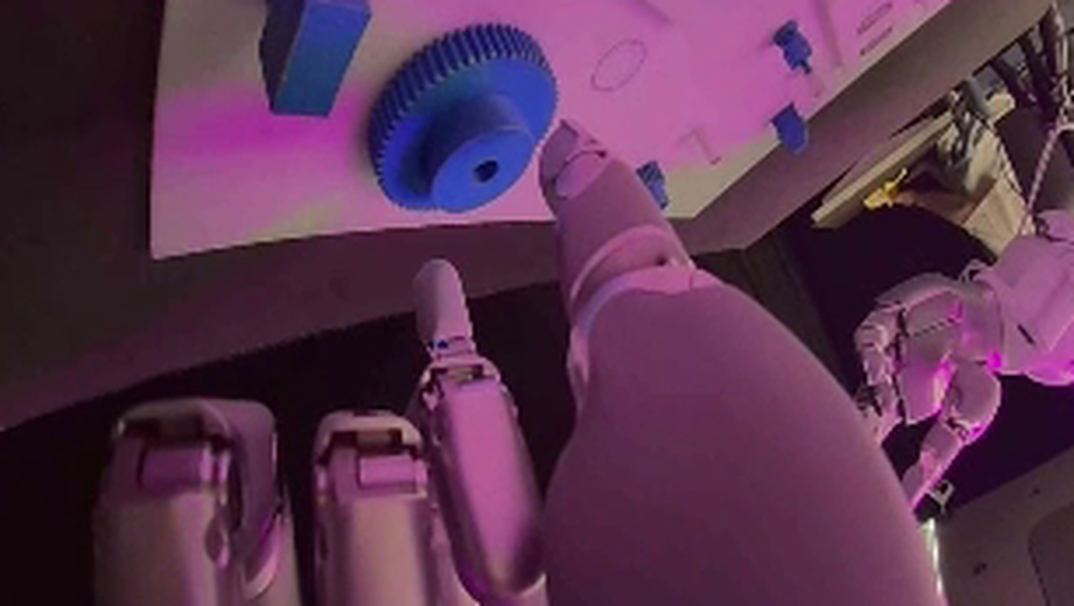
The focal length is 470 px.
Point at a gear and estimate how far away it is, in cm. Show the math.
Position in the image: (463, 117)
Opposite edges: (390, 193), (536, 47)
Size in pixels = √((536 - 390)² + (193 - 47)²) = 206 px
Physical size ≈ 5.4 cm
Depth = focal length · physical size / size in pixels = 470 · 5.4 / 206 = 12.3 cm
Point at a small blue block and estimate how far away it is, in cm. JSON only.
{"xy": [316, 8], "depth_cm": 6.0}
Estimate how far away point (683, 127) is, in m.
0.233
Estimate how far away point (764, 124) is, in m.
0.289
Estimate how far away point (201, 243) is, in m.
0.117
